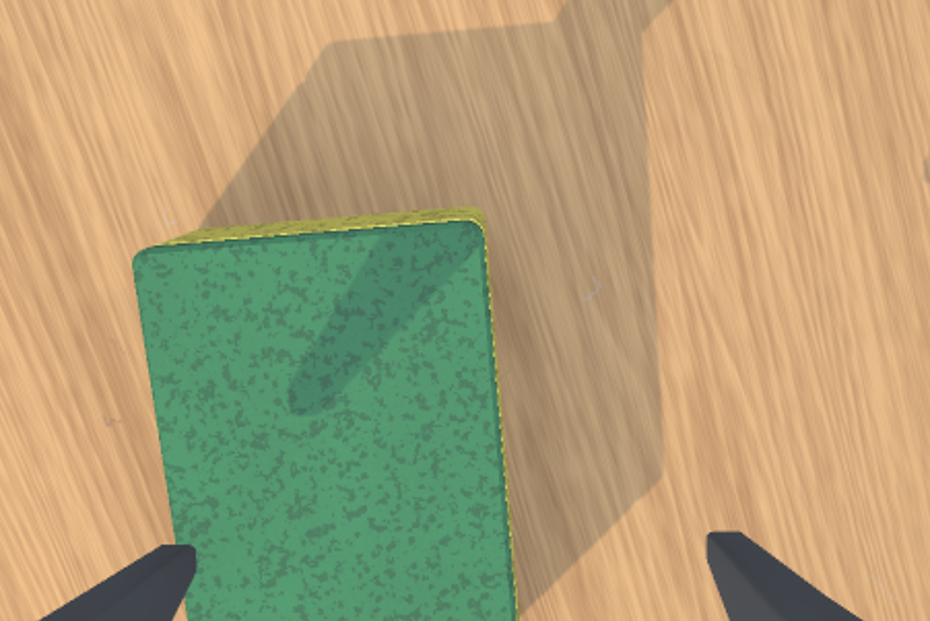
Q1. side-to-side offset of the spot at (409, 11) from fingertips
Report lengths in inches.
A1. left by 0.4 inches

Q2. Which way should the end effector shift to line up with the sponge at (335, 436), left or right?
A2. left

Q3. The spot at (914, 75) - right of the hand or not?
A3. yep

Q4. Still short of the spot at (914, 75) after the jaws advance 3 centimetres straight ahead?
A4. yep

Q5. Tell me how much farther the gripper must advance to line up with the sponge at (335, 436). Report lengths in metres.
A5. ~0.020 metres

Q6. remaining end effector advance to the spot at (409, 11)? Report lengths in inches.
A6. ~2.1 inches

